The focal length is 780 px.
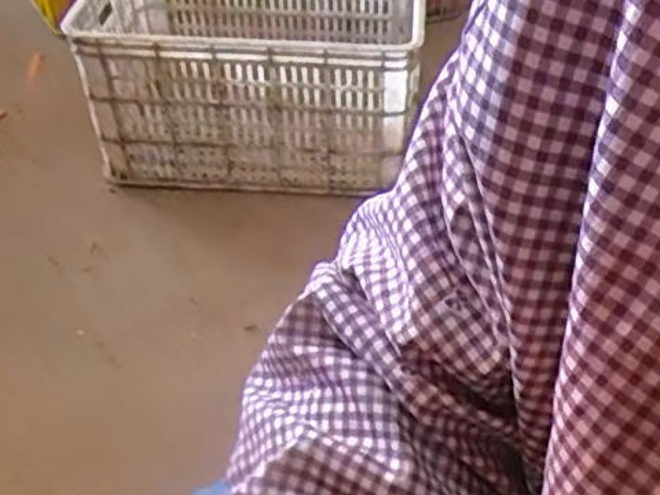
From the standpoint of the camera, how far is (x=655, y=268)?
19.0cm

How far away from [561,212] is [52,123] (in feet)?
3.754

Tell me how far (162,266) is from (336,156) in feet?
0.985

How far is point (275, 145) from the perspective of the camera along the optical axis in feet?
3.898

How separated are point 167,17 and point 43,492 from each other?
2.523 feet

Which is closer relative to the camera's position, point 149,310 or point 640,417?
point 640,417

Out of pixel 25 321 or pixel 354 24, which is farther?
pixel 354 24

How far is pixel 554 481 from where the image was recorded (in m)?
0.227

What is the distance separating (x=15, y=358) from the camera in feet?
3.256

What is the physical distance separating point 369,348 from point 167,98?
895mm

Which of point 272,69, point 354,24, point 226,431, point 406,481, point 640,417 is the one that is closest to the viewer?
point 640,417

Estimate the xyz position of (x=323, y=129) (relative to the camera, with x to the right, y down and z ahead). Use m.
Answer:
(-0.008, -0.172, 1.153)

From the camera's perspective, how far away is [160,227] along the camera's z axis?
3.806 ft

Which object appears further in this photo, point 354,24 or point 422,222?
point 354,24

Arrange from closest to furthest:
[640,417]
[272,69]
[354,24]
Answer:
[640,417] → [272,69] → [354,24]

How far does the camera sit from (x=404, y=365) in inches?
11.34

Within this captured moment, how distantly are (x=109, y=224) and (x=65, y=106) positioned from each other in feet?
0.781

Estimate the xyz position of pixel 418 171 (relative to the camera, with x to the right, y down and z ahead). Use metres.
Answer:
(0.034, -0.029, 0.293)

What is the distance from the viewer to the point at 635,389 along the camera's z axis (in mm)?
199

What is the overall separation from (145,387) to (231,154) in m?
0.394

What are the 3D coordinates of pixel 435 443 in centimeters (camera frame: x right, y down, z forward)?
(4.0, 7.4, 29.3)

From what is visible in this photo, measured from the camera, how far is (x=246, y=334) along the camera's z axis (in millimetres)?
1024

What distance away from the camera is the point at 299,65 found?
42.05 inches
